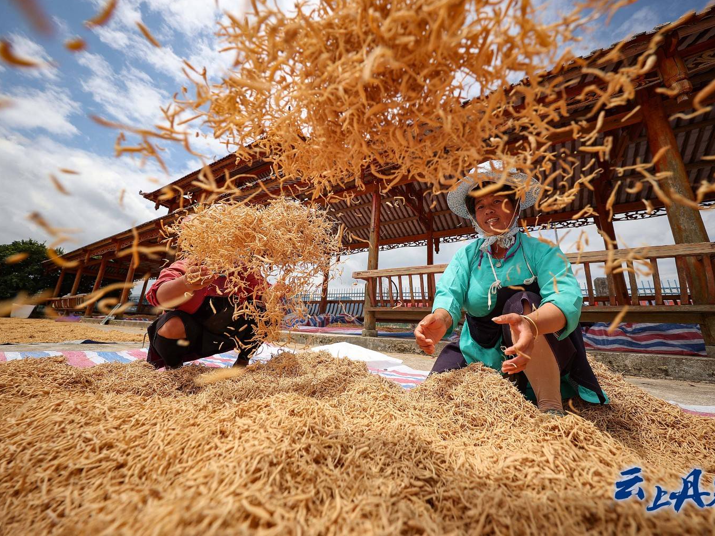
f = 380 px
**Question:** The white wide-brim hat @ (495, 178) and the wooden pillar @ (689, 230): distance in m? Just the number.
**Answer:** 2.38

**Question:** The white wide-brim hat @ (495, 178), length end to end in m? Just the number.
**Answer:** 0.37

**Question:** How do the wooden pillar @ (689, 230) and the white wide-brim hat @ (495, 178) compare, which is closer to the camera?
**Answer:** white wide-brim hat

